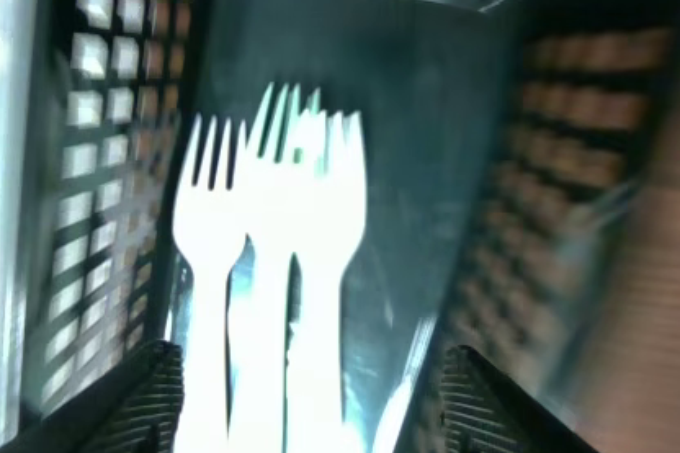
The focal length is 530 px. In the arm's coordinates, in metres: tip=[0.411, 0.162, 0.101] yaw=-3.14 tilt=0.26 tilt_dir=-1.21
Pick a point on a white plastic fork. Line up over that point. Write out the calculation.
White plastic fork: pixel (272, 208)
Where the gripper would land: (337, 230)
Gap right in the image: about -0.025 m
Gap up in the image: about 0.008 m
Image right, in the arm's axes = (cos(yaw), sin(yaw)) = (cos(-3.14), sin(-3.14)) = (-1.000, -0.002)
Image up, in the arm's axes = (-sin(yaw), cos(yaw)) = (0.002, -1.000)
Move = gap right * image right + gap up * image up = -0.025 * (-1.000, -0.002) + 0.008 * (0.002, -1.000) = (0.025, -0.008) m
New position = tip + move = (0.411, 0.162) + (0.025, -0.008) = (0.436, 0.154) m
Length of the move = sqrt(0.025^2 + (-0.008)^2) = 0.026 m
Lined up already (within 0.02 m)? 0.026 >= 0.02, so no
